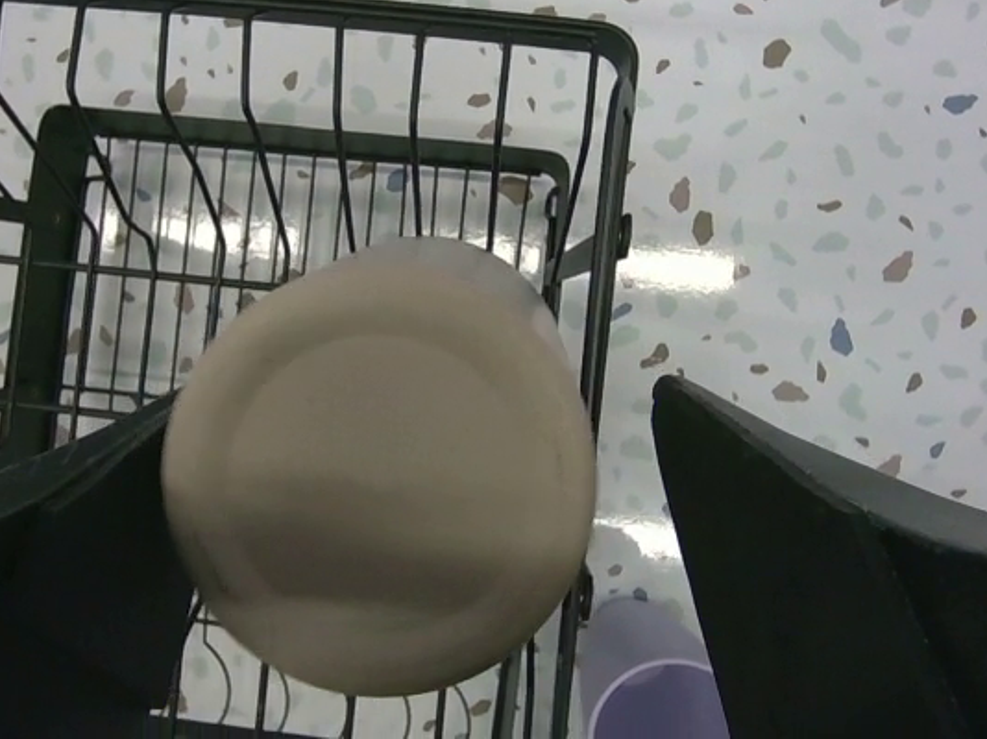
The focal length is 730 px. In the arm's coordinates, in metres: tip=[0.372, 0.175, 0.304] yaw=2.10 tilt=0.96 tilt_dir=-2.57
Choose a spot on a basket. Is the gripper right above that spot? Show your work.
Basket: pixel (48, 198)
Spot straight below the gripper: (440, 394)
Offset right in the picture ≈ -0.228 m
Offset up in the picture ≈ 0.096 m
Picture right, in the arm's axes = (cos(yaw), sin(yaw)) = (cos(2.10), sin(2.10)) = (-0.505, 0.863)
Picture up, in the arm's axes = (-sin(yaw), cos(yaw)) = (-0.863, -0.505)
Move = offset right × picture right + offset up × picture up = -0.228 × (-0.505, 0.863) + 0.096 × (-0.863, -0.505) = (0.032, -0.245) m
Target = tip + move = (0.372, 0.175) + (0.032, -0.245) = (0.404, -0.070) m
Distance to move = √(0.032² + (-0.245)²) = 0.247 m
Lined up (within 0.02 m)? 0.247 ≥ 0.02, so no
